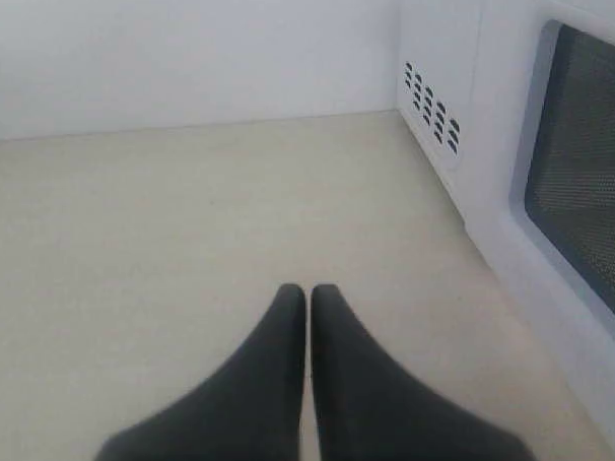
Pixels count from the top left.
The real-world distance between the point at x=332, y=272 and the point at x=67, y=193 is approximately 12.3 inches.
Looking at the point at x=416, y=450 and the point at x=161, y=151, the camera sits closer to the point at x=416, y=450.
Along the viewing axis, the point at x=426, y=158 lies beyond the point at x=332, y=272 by 5.5 inches.
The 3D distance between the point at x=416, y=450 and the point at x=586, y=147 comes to 10.6 inches.
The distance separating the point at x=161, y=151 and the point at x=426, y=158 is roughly 12.3 inches.
